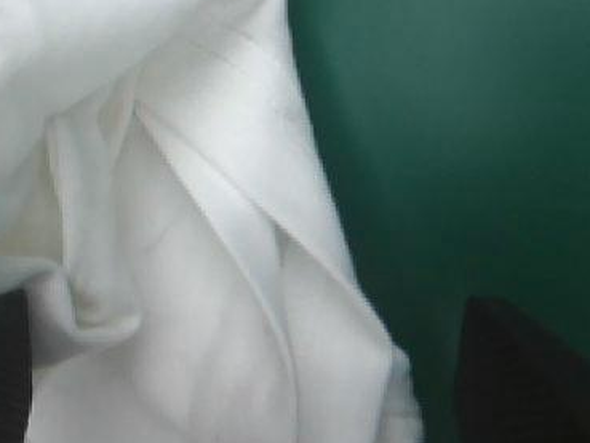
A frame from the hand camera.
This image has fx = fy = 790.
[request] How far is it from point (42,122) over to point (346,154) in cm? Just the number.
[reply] 5.9
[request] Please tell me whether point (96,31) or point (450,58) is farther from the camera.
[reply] point (450,58)
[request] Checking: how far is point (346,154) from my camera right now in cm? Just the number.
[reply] 15.1
